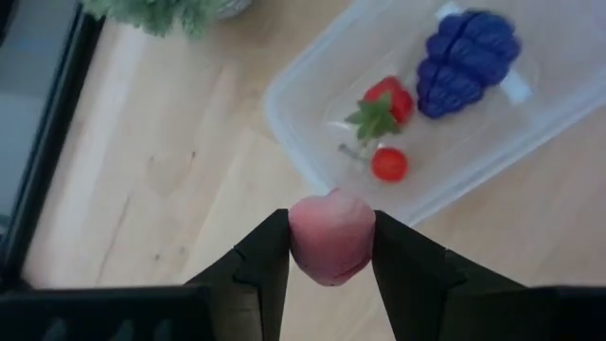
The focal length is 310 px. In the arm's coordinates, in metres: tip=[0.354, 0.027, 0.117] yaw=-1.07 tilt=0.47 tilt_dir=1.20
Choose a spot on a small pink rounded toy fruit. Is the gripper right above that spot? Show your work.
Small pink rounded toy fruit: at (330, 235)
Where the gripper would land: (333, 226)
Offset right in the image ≈ 0.004 m
Offset up in the image ≈ 0.000 m
Image right, in the arm's axes = (cos(yaw), sin(yaw)) = (cos(-1.07), sin(-1.07)) = (0.480, -0.877)
Image up, in the arm's axes = (-sin(yaw), cos(yaw)) = (0.877, 0.480)
Move = offset right · image right + offset up · image up = 0.004 · (0.480, -0.877) + 0.000 · (0.877, 0.480) = (0.002, -0.004) m
New position = tip + move = (0.354, 0.027) + (0.002, -0.004) = (0.356, 0.023) m
Length of the move = √(0.002² + (-0.004)²) = 0.004 m
Lined up (within 0.02 m)? 0.004 < 0.02, so yes
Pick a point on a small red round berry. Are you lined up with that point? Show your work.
Small red round berry: at (388, 164)
Where the gripper would land: (333, 226)
Offset right in the image ≈ 0.014 m
Offset up in the image ≈ 0.025 m
Image right, in the arm's axes = (cos(yaw), sin(yaw)) = (cos(-1.07), sin(-1.07)) = (0.480, -0.877)
Image up, in the arm's axes = (-sin(yaw), cos(yaw)) = (0.877, 0.480)
Move = offset right · image right + offset up · image up = 0.014 · (0.480, -0.877) + 0.025 · (0.877, 0.480) = (0.029, 0.000) m
New position = tip + move = (0.354, 0.027) + (0.029, 0.000) = (0.383, 0.027) m
Length of the move = √(0.029² + 0.000²) = 0.029 m
Lined up (within 0.02 m)? 0.029 ≥ 0.02, so no
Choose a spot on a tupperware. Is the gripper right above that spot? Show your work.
Tupperware: at (312, 134)
Where the gripper would land: (333, 226)
Offset right in the image ≈ -0.046 m
Offset up in the image ≈ 0.051 m
Image right, in the arm's axes = (cos(yaw), sin(yaw)) = (cos(-1.07), sin(-1.07)) = (0.480, -0.877)
Image up, in the arm's axes = (-sin(yaw), cos(yaw)) = (0.877, 0.480)
Move = offset right · image right + offset up · image up = -0.046 · (0.480, -0.877) + 0.051 · (0.877, 0.480) = (0.023, 0.065) m
New position = tip + move = (0.354, 0.027) + (0.023, 0.065) = (0.377, 0.092) m
Length of the move = √(0.023² + 0.065²) = 0.069 m
Lined up (within 0.02 m)? 0.069 ≥ 0.02, so no
